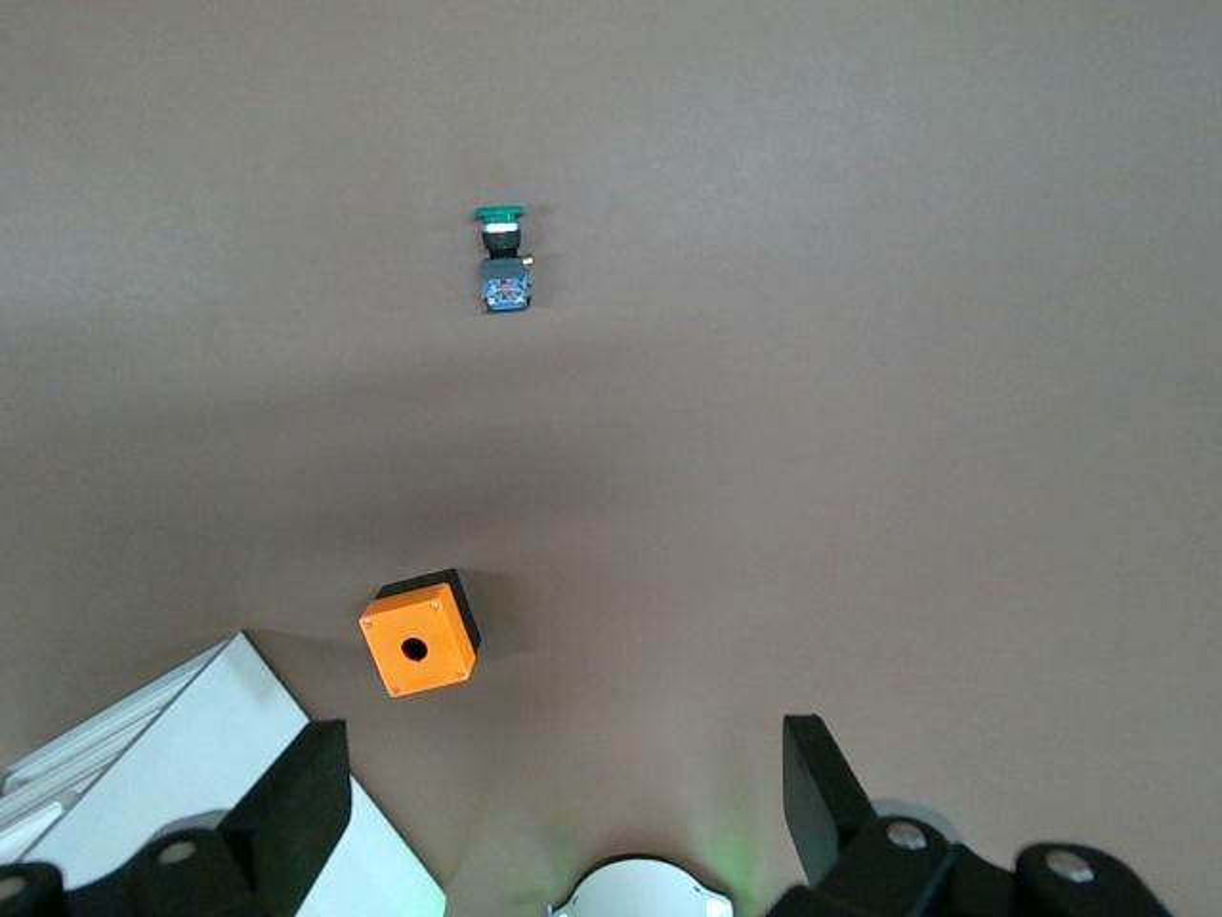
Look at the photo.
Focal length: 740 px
<question>gripper aperture needed for the orange box? Answer in a sentence.</question>
<answer>The orange box is roughly 8.9 cm across.</answer>
